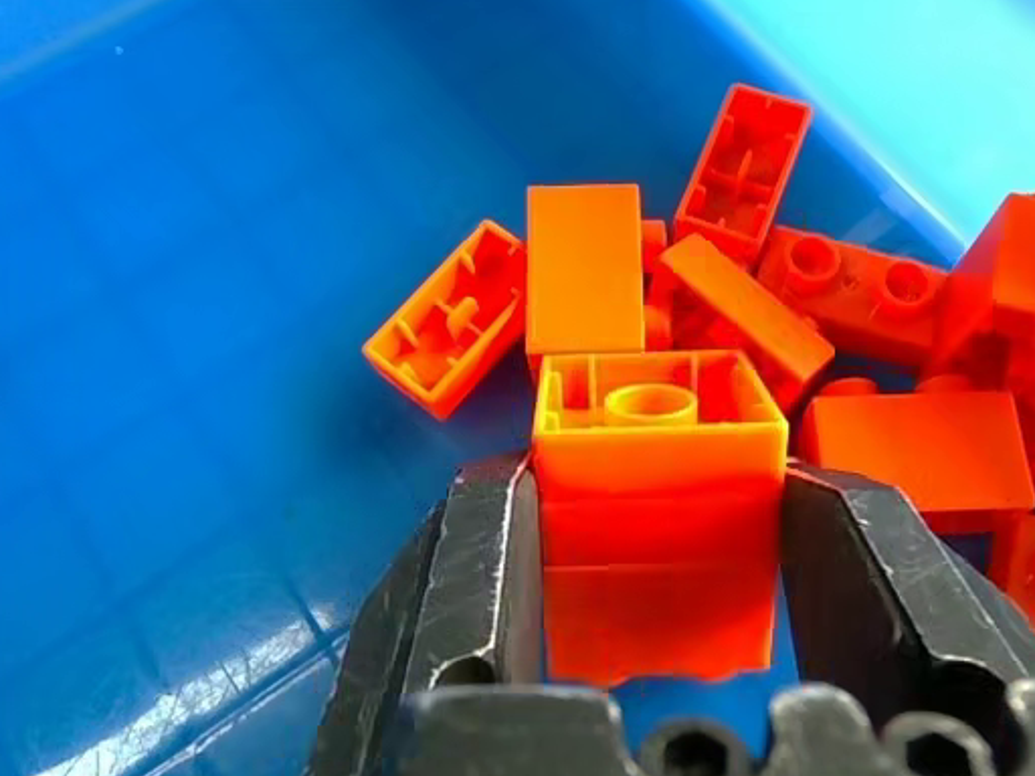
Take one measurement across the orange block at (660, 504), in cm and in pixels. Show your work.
Physical size: about 4.5 cm
Edges: (660, 352), (660, 675)
Size in pixels = 675 - 352 = 323 px
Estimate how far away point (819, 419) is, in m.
0.126
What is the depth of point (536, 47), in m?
0.168
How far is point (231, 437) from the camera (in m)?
0.142
